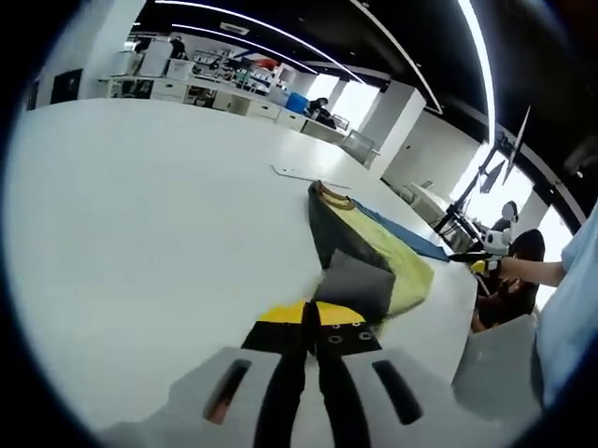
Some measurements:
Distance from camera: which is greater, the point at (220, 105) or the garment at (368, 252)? the point at (220, 105)
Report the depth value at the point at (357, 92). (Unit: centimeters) 507.5 centimeters
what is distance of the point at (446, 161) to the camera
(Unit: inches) 151.1 inches
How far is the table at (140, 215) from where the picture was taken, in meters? 0.184 meters
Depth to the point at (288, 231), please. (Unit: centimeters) 31.0 centimeters
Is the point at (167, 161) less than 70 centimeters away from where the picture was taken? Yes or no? yes
